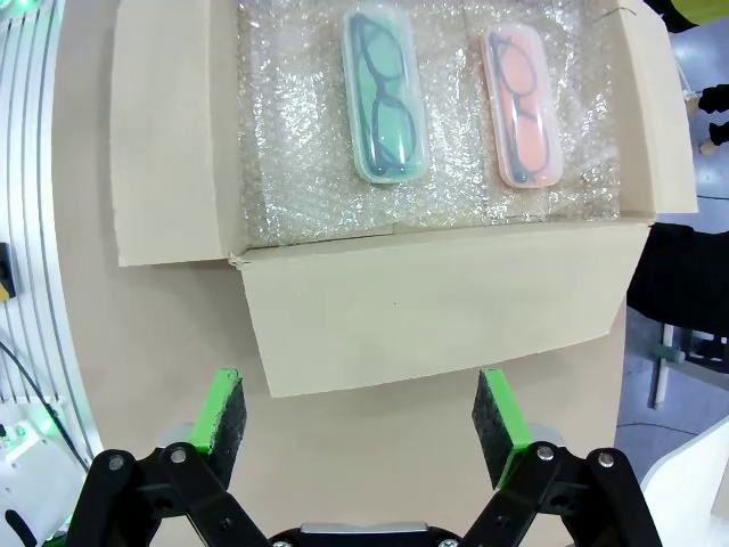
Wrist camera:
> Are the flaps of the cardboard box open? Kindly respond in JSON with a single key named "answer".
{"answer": "yes"}
> the depth at the pink case at [523, 105]? Tell me briefly.
Roughly 33.5 centimeters from the viewpoint.
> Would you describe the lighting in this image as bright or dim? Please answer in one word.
Bright
> Which is farther out, the green case at [386, 96] or the spot at pixel [456, 198]? Answer in a sentence.
The spot at pixel [456, 198], it's more distant.
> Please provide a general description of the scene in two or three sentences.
An open cardboard box lined with bubble wrap rests on a beige surface and holds two translucent cases, each containing a pair of glasses. A black gripper with green-edged fingers extends into view from the bottom of the image. Part of a room with a bluish-grey floor is visible on the right.
> Q: distance between the pink case at [523, 105] and the spot at pixel [306, 401]? Tell me briefly.
Around 33.9 centimeters, point to point.
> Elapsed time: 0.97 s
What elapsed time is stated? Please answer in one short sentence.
The stated elapsed time is 0.97 s.
